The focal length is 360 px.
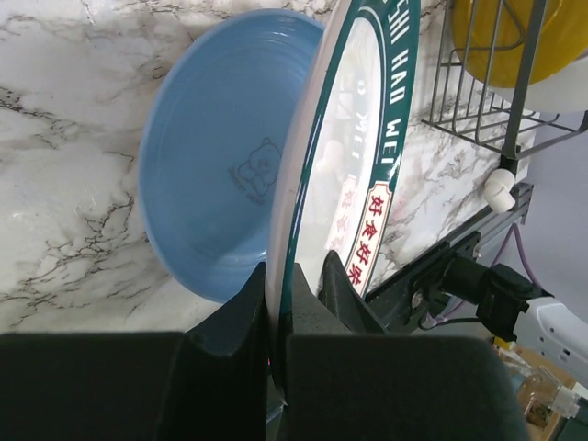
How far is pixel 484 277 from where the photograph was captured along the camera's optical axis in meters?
0.529

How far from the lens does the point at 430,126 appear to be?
0.432 m

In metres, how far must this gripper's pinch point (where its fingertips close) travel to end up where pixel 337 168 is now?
0.067

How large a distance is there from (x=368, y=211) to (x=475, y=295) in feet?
1.254

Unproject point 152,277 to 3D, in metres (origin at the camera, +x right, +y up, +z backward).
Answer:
(-0.105, -0.039, -0.262)

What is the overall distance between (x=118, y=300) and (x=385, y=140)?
212mm

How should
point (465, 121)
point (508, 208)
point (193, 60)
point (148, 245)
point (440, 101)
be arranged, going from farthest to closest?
1. point (508, 208)
2. point (465, 121)
3. point (440, 101)
4. point (148, 245)
5. point (193, 60)

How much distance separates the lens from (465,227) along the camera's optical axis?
1.957ft

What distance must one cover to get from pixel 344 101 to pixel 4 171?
18.0cm

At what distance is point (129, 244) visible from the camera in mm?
243

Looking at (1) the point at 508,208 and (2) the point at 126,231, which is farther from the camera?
(1) the point at 508,208

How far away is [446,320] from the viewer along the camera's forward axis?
65.7cm

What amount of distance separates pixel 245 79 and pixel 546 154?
682 mm

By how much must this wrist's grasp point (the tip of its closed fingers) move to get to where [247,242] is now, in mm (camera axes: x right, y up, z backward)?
(-31, 5, -129)

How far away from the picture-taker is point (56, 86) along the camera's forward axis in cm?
19.0

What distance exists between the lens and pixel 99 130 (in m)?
0.209

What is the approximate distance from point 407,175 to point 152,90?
31.0cm

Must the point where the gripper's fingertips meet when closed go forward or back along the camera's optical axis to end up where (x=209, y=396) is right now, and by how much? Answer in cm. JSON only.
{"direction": "back", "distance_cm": 9.6}

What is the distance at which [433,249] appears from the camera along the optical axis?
21.47 inches

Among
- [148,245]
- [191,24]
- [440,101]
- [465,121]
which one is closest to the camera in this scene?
[191,24]

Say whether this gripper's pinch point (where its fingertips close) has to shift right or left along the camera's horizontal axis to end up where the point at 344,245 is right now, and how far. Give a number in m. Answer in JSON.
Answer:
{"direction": "right", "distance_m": 0.036}

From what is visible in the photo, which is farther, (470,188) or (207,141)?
(470,188)

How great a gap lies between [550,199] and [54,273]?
2.680 ft

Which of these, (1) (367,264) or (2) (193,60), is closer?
(2) (193,60)

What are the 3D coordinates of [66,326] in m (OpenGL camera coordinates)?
(-0.151, -0.067, -0.234)

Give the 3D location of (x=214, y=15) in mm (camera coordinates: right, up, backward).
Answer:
(-53, 135, -229)

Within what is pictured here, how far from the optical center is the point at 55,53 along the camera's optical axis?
7.29 inches
